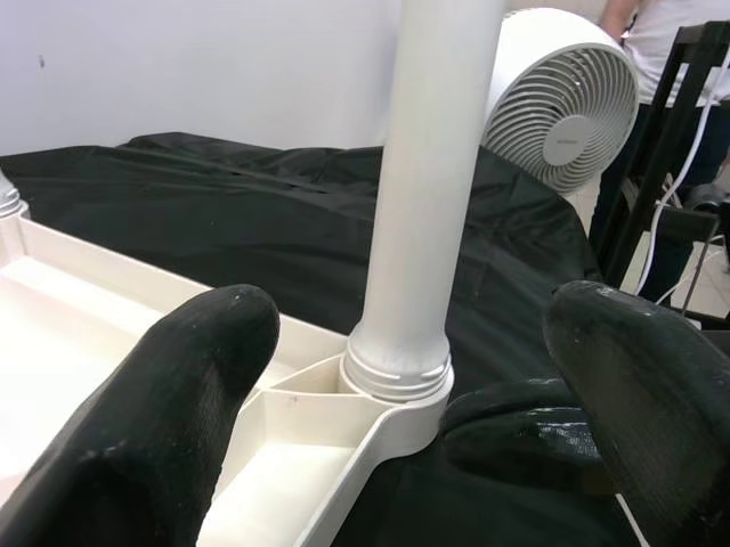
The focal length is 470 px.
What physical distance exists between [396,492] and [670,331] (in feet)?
0.608

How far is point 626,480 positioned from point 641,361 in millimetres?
20

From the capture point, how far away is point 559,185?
75.6 cm

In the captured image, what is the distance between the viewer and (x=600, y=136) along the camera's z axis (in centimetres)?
70.8

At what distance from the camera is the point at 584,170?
74.4 cm

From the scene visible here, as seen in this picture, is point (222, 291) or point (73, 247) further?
point (73, 247)

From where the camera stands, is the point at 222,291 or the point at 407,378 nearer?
the point at 222,291

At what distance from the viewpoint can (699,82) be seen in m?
0.749

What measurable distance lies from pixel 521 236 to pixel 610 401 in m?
0.474

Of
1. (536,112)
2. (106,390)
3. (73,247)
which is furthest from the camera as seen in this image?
(536,112)

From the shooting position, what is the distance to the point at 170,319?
7.7cm

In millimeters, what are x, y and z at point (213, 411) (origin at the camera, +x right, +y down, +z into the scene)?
(-24, 22, 71)

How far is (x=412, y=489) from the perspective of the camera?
0.228 meters

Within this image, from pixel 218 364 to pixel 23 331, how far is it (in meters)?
0.297

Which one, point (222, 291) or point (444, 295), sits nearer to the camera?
point (222, 291)

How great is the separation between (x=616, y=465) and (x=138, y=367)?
78 millimetres

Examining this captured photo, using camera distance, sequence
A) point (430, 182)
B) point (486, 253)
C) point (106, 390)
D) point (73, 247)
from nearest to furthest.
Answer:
point (106, 390) < point (430, 182) < point (73, 247) < point (486, 253)

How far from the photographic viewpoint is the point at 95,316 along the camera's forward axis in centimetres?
29.8

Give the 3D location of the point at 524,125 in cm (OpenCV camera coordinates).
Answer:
(22.7, -21.2, 68.0)

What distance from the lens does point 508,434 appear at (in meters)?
0.144

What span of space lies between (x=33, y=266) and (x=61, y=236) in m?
0.041

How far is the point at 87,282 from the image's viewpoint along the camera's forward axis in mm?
321

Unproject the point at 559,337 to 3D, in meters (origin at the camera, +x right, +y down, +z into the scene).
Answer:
(0.038, 0.013, 0.093)
